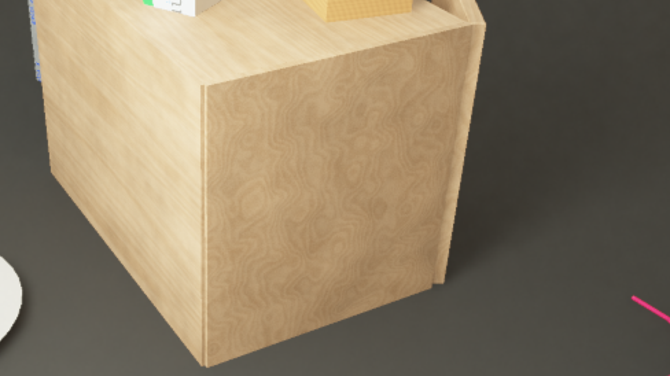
| camera depth of pixel (567, 227) | 114.2 centimeters |
| pixel (135, 118) distance to camera | 88.9 centimeters |
| larger camera distance pixel (245, 227) or pixel (466, 166) | pixel (466, 166) |
| depth diff pixel (461, 205) - pixel (430, 131) | 25.0 centimeters |
| d(pixel (567, 227), pixel (95, 218)) | 51.5 centimeters |
| true distance pixel (135, 118) to pixel (245, 227) | 14.5 centimeters |
